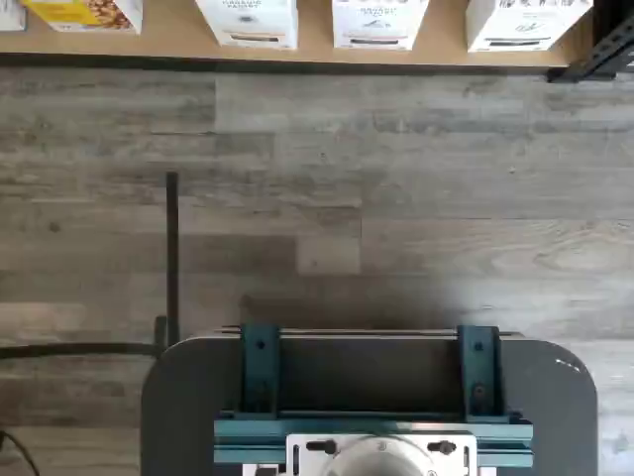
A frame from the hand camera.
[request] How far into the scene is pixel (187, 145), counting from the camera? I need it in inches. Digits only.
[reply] 39.3
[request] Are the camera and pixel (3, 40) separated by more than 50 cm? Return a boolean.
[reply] True
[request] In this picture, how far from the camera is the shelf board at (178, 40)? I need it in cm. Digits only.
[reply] 93.0
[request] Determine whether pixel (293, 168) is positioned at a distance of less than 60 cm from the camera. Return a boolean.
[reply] False
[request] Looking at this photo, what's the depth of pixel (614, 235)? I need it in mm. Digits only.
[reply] 981
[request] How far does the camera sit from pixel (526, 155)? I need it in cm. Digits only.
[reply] 98.4
